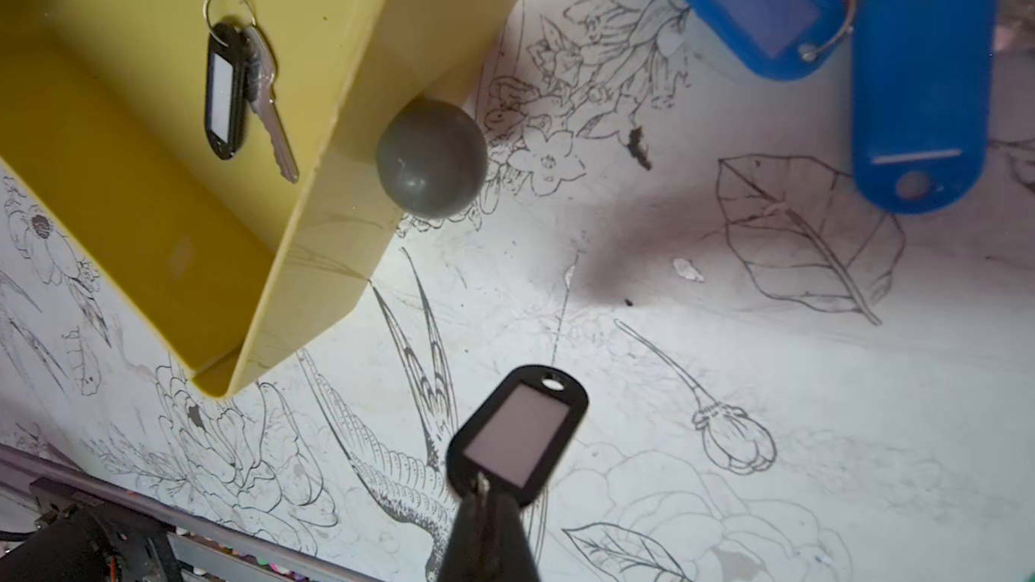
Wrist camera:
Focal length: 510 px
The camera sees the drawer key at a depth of 19.1 centimetres.
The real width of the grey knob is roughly 2.7 centimetres.
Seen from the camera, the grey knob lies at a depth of 12.2 centimetres.
